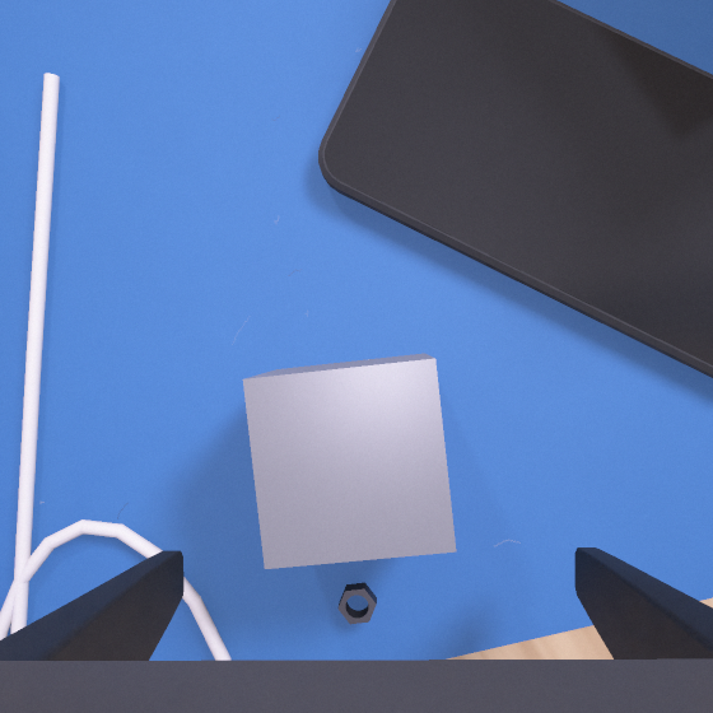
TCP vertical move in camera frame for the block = Up.
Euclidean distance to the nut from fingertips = 36 millimeters.
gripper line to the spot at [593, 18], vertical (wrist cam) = Up by 142 millimeters.
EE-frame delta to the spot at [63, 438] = Left by 93 millimeters, up by 26 millimeters, forward by 33 millimeters.
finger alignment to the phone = Right by 44 millimeters, up by 105 millimeters.
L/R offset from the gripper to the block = Left by 6 millimeters.
